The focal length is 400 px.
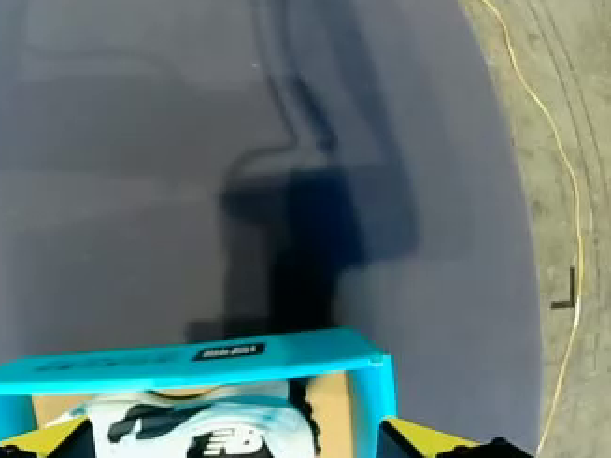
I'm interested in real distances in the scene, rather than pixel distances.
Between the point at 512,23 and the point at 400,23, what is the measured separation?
53.01 inches

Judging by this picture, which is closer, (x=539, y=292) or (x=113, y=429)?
(x=113, y=429)

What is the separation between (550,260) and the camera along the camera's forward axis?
1.22 meters

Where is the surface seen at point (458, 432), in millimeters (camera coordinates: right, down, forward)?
(178, 215, 372)

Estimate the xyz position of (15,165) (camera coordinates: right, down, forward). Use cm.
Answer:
(-33.8, -8.7, 37.6)

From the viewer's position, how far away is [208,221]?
0.38 meters

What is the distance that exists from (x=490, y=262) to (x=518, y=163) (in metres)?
0.13

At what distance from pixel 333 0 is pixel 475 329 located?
40.8 cm

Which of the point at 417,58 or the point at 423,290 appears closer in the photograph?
the point at 423,290

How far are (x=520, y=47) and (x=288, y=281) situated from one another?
5.048ft

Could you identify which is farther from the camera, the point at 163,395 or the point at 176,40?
the point at 176,40

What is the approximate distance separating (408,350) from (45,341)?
0.39 meters

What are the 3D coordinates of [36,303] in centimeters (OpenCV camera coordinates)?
(-29.5, 7.7, 35.7)

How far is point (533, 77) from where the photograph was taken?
1.31m

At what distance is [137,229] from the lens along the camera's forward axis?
1.236 ft

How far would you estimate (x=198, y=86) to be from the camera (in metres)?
0.40

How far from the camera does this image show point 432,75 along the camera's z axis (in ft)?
1.39

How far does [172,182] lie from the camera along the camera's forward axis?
1.265 ft

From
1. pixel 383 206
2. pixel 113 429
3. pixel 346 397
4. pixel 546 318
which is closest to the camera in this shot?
pixel 113 429

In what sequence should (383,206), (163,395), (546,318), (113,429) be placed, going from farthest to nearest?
(546,318) → (383,206) → (163,395) → (113,429)

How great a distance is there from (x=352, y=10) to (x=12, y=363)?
56.0 centimetres

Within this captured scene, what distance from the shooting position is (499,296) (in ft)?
1.29

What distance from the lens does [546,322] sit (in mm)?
1192
